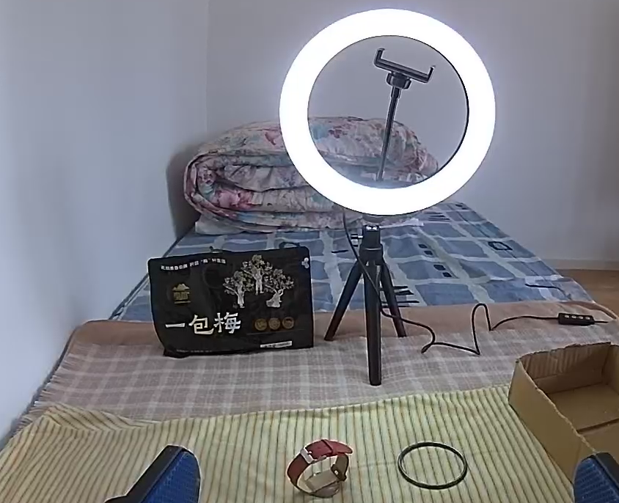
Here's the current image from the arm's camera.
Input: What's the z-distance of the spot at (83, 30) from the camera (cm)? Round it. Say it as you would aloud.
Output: sixty-seven centimetres
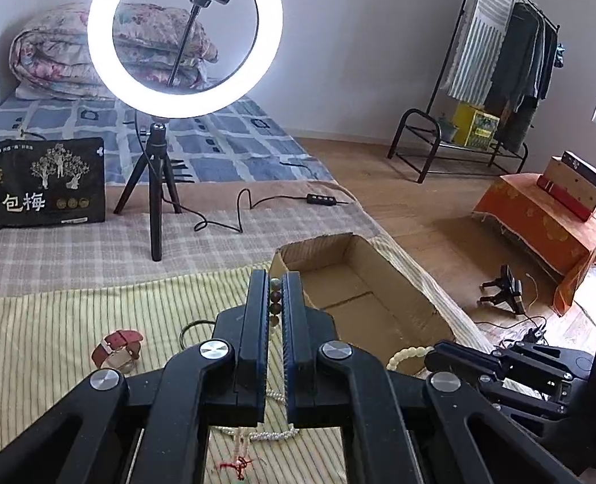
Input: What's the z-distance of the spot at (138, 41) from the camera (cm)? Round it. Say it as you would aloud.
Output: ninety centimetres
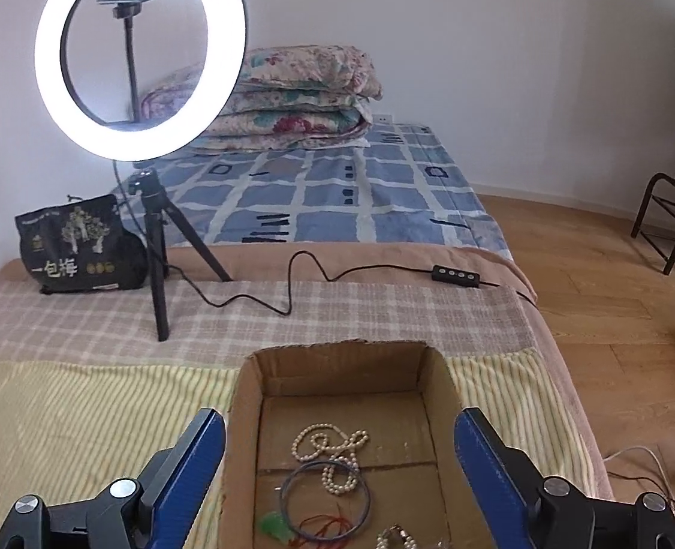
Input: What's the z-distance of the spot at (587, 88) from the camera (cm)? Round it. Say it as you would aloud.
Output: one hundred twenty-two centimetres
